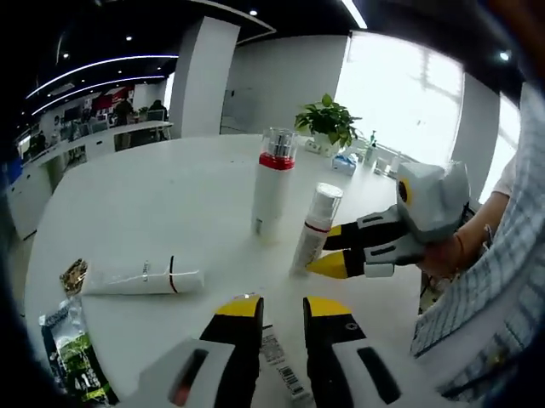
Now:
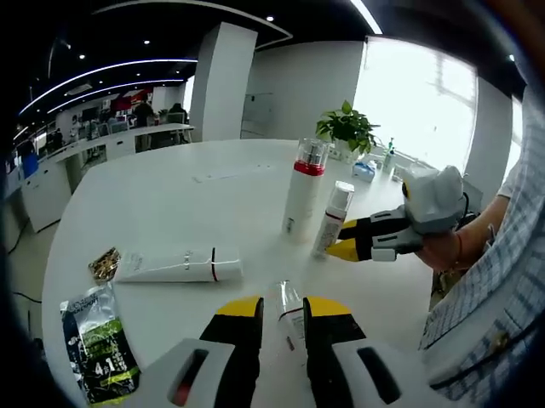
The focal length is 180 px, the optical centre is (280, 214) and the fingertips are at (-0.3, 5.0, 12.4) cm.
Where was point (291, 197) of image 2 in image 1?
[258, 195]
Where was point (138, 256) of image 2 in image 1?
[100, 267]
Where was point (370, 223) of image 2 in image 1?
[358, 229]
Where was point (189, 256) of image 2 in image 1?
[147, 267]
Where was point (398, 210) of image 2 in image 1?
[390, 211]
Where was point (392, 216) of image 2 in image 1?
[385, 220]
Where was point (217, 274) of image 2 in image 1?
[176, 286]
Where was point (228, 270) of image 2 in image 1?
[188, 282]
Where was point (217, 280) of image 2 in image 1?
[177, 292]
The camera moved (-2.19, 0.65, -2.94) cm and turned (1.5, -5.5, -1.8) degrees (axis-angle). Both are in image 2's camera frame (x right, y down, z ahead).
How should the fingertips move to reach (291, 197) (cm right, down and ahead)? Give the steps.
Match in image 1: (258, 195)
Lens distortion: small
Without the rotation = (258, 195) rotated by (-1.5, 5.5, 1.8) degrees = (276, 199)
Shift in x = 276 - 291 = -15 px
Pixels from centre = 276 - 280 = -4 px
Depth = (focal length * move right - pixels from centre * move ahead) / shift = (180 * (-2.19) - (-4) * (-2.94)) / (-15) = (-394.2 - 11.76) / (-15) = -405.96 / (-15) = 27.1 cm
Right of the camera = (x - centre x) * depth / focal length = (291 - 280) * 27.1 / 180 = 1.7 cm
Down from the camera = (y - centre y) * depth / focal length = (197 - 214) * 27.1 / 180 = -2.6 cm
From the fingertips = (right, down, depth) - fingertips = (1.7, -2.6, 27.1) - (-0.3, 5.0, 12.4) = (2.0, -7.6, 14.7) cm
Would the fingertips close on that exact spot? no
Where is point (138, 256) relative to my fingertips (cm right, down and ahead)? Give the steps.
Match in image 1: (100, 267)
Lens distortion: too large to triangulate
Depth ~ 18.3 cm
Right of the camera ~ -19.5 cm
Down from the camera ~ 5.8 cm
From the fingertips = (right, down, depth) - fingertips = (-19.5, 5.8, 18.3) - (-0.3, 5.0, 12.4) = (-19.2, 0.8, 5.9) cm
Would the fingertips close on that exact spot? no
